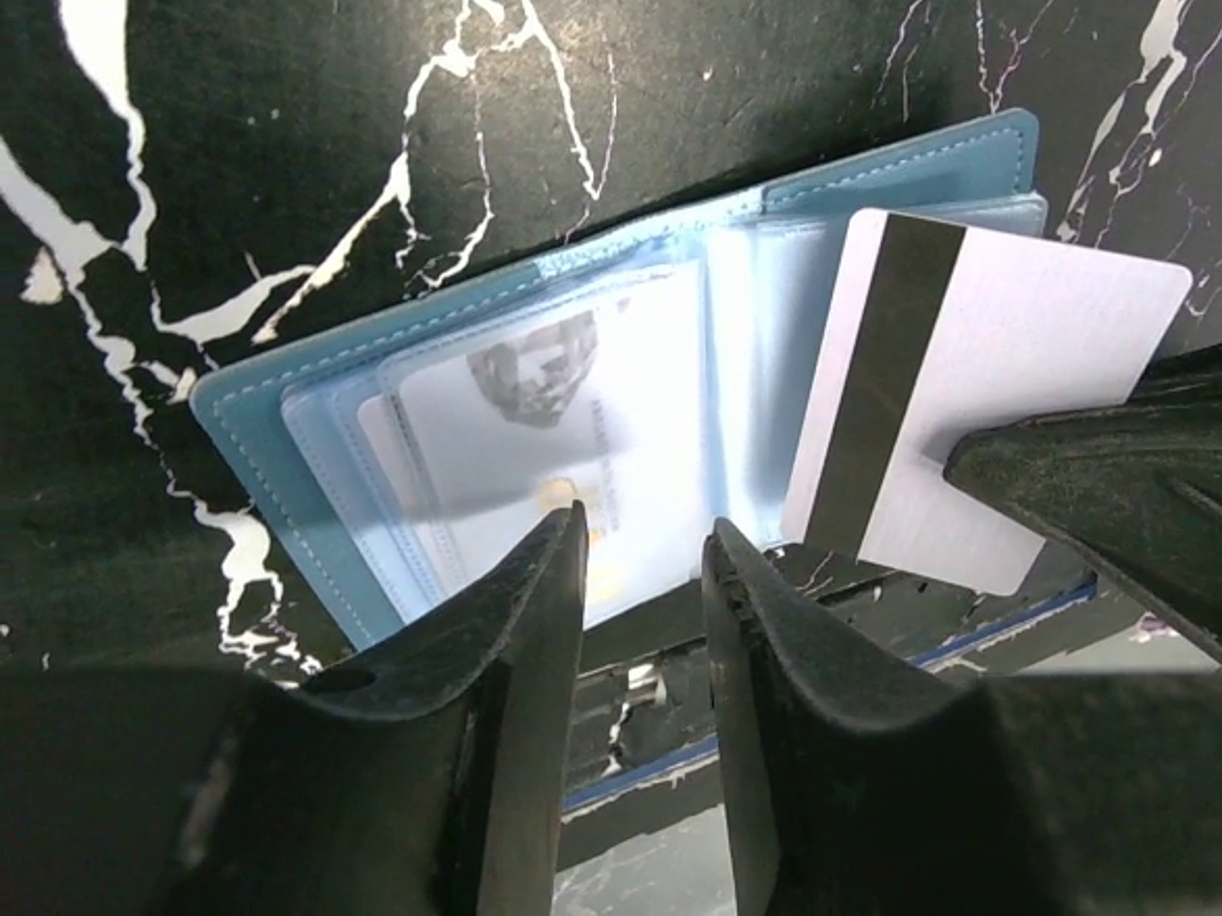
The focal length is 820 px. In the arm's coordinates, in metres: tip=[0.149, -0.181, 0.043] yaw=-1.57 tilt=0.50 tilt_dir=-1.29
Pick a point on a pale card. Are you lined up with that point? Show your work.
Pale card: pixel (521, 417)
Spot straight below the gripper: (593, 454)
Offset right in the picture ≈ -0.014 m
Offset up in the picture ≈ 0.015 m
Picture right, in the arm's axes = (cos(yaw), sin(yaw)) = (cos(-1.57), sin(-1.57)) = (0.001, -1.000)
Picture up, in the arm's axes = (-sin(yaw), cos(yaw)) = (1.000, 0.001)
Move = offset right × picture right + offset up × picture up = -0.014 × (0.001, -1.000) + 0.015 × (1.000, 0.001) = (0.015, 0.014) m
Goal = tip + move = (0.149, -0.181) + (0.015, 0.014) = (0.164, -0.167) m
Distance to move = √(0.015² + 0.014²) = 0.021 m
Lined up (within 0.02 m)? 0.021 ≥ 0.02, so no
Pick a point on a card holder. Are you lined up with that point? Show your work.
Card holder: pixel (731, 311)
Spot straight below the gripper: (593, 454)
Offset right in the picture ≈ 0.030 m
Offset up in the picture ≈ 0.024 m
Picture right, in the arm's axes = (cos(yaw), sin(yaw)) = (cos(-1.57), sin(-1.57)) = (0.001, -1.000)
Picture up, in the arm's axes = (-sin(yaw), cos(yaw)) = (1.000, 0.001)
Move = offset right × picture right + offset up × picture up = 0.030 × (0.001, -1.000) + 0.024 × (1.000, 0.001) = (0.024, -0.030) m
Goal = tip + move = (0.149, -0.181) + (0.024, -0.030) = (0.173, -0.211) m
Distance to move = √(0.024² + (-0.030)²) = 0.038 m
Lined up (within 0.02 m)? 0.038 ≥ 0.02, so no
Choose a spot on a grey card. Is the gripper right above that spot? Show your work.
Grey card: pixel (1019, 377)
Spot straight below the gripper: (593, 454)
Offset right in the picture ≈ 0.067 m
Offset up in the picture ≈ 0.022 m
Picture right, in the arm's axes = (cos(yaw), sin(yaw)) = (cos(-1.57), sin(-1.57)) = (0.001, -1.000)
Picture up, in the arm's axes = (-sin(yaw), cos(yaw)) = (1.000, 0.001)
Move = offset right × picture right + offset up × picture up = 0.067 × (0.001, -1.000) + 0.022 × (1.000, 0.001) = (0.022, -0.067) m
Goal = tip + move = (0.149, -0.181) + (0.022, -0.067) = (0.171, -0.248) m
Distance to move = √(0.022² + (-0.067)²) = 0.071 m
Lined up (within 0.02 m)? 0.071 ≥ 0.02, so no
